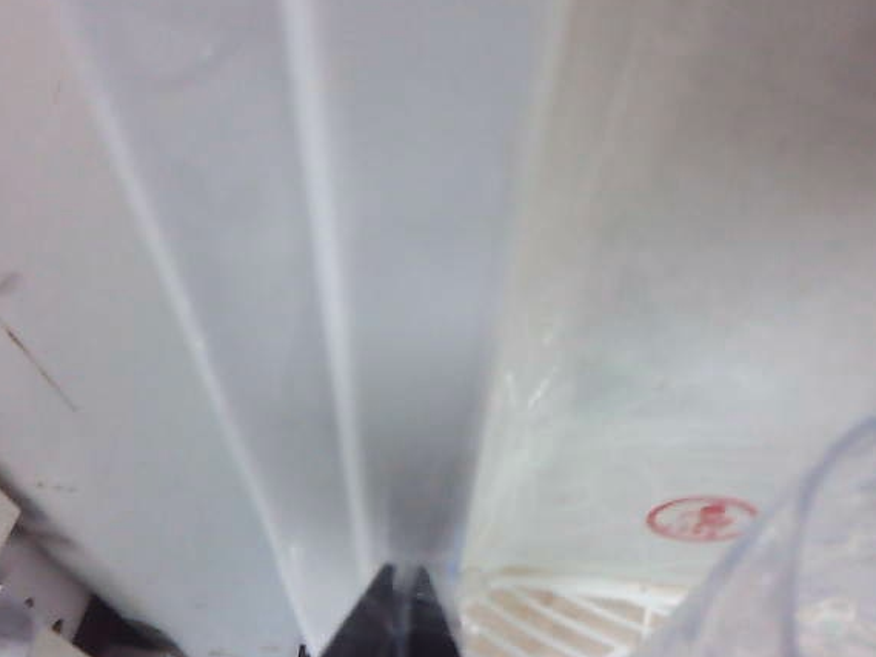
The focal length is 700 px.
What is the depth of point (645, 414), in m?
0.14
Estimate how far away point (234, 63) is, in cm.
9.4
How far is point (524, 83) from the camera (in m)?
0.09
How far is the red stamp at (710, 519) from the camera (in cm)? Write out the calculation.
Real size ≈ 2.4 cm
Edges: (645, 519), (750, 519)
Size in the image = 750 − 645 = 105 px
Depth = focal length × real size / size in the image = 700 × 2.4 / 105 = 16.0 cm
